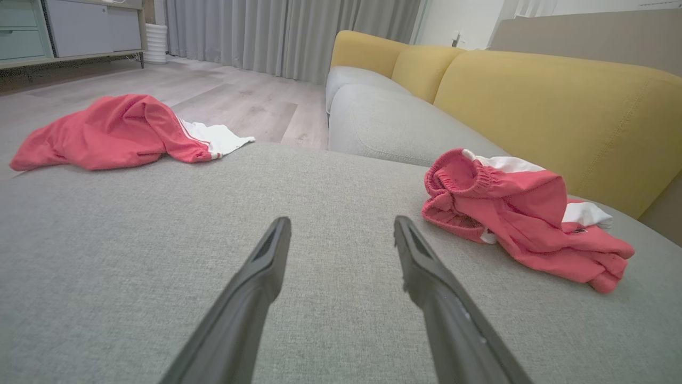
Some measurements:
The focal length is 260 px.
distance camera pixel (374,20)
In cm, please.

about 324.5 centimeters

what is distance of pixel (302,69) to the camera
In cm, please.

about 346.9 centimeters

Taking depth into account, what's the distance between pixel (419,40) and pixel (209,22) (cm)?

about 256.5 centimeters

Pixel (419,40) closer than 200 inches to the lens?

yes

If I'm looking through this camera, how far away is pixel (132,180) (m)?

about 0.274 meters

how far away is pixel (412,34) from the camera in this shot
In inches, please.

about 130.6 inches

